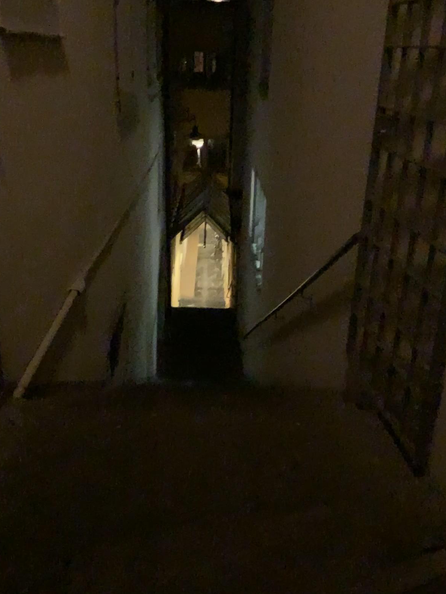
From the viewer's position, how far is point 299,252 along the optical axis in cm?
450

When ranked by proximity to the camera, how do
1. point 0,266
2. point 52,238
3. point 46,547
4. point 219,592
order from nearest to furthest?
point 219,592 < point 46,547 < point 0,266 < point 52,238

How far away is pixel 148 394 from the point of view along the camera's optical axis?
250cm

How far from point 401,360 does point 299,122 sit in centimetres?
264

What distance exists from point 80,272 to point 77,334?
1.38 ft

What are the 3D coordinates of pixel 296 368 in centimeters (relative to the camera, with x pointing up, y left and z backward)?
(-52, -53, -440)

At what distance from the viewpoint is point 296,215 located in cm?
451

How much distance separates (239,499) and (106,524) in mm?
426

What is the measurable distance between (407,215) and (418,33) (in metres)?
0.67

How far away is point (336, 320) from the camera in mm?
4105

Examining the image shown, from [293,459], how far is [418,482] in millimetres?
424

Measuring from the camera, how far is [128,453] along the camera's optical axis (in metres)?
2.15

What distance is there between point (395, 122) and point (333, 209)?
1.59 metres

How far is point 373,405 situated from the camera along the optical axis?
8.50 ft

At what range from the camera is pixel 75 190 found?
379 centimetres

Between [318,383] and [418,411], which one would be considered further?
[318,383]

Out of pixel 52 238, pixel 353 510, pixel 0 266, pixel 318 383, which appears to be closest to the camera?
pixel 353 510

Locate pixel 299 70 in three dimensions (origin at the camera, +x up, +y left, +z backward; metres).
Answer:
(1.72, -0.58, -4.55)

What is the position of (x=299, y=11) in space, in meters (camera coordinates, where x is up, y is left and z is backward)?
(2.21, -0.59, -4.61)

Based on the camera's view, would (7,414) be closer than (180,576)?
No

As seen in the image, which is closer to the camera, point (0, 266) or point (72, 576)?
point (72, 576)

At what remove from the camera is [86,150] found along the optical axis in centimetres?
401

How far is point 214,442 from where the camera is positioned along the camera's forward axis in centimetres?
223
